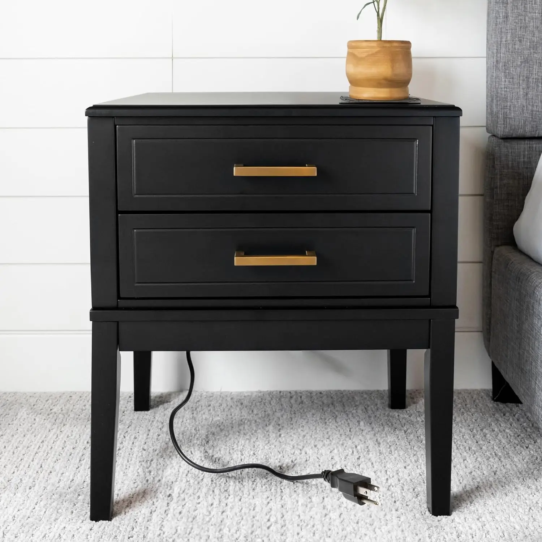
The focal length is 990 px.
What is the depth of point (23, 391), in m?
1.899
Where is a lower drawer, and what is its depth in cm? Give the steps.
Location: (275, 235)
Endpoints: (119, 254), (429, 254)
Apparent size = 429 - 119 = 310 px
True size ~ 43.3 cm
Distance = focal length * true size / apparent size = 990 * 43.3 / 310 = 138.3 cm
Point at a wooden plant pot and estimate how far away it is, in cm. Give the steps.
Location: (379, 69)
Endpoints: (346, 67), (411, 71)
Apparent size = sqrt((411 - 346)**2 + (71 - 67)**2) = 65 px
True size ~ 9.5 cm
Distance = focal length * true size / apparent size = 990 * 9.5 / 65 = 144.7 cm
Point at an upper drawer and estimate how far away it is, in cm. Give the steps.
Location: (321, 147)
Endpoints: (119, 168), (429, 168)
Apparent size = 429 - 119 = 310 px
True size ~ 42.8 cm
Distance = focal length * true size / apparent size = 990 * 42.8 / 310 = 136.7 cm
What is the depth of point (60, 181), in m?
1.827
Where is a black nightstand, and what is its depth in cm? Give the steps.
Location: (271, 242)
Endpoints: (93, 245), (457, 242)
Apparent size = sqrt((457 - 93)**2 + (245 - 242)**2) = 364 px
True size ~ 50.8 cm
Distance = focal length * true size / apparent size = 990 * 50.8 / 364 = 138.2 cm
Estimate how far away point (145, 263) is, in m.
1.374
